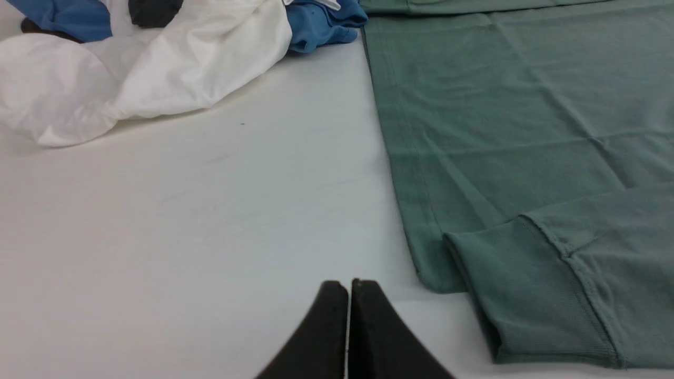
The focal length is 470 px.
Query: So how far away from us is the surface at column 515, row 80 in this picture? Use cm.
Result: Approximately 42.2 cm
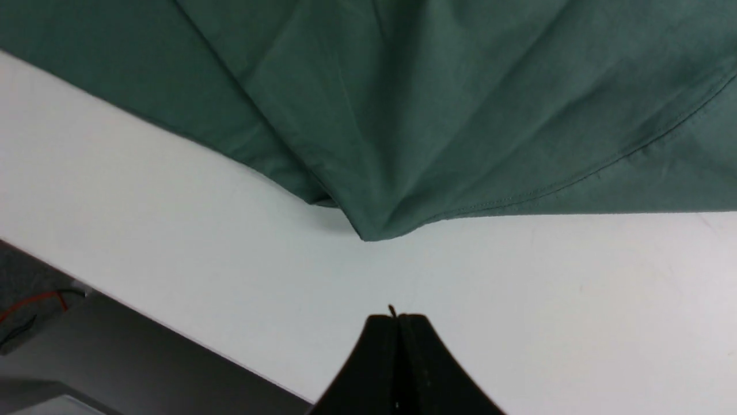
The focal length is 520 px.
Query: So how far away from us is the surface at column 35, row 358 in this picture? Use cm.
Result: Approximately 55.4 cm
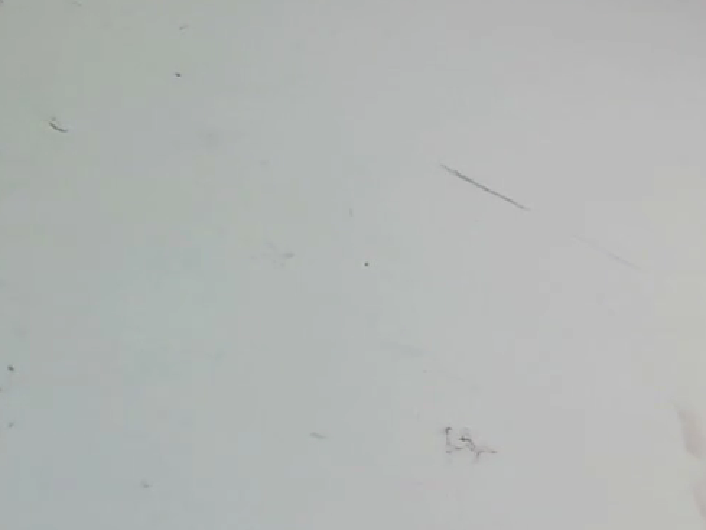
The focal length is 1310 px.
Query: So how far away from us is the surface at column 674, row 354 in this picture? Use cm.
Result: Approximately 42.3 cm
